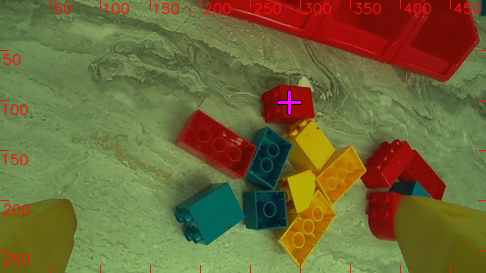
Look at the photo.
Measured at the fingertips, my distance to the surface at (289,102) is 224 mm.
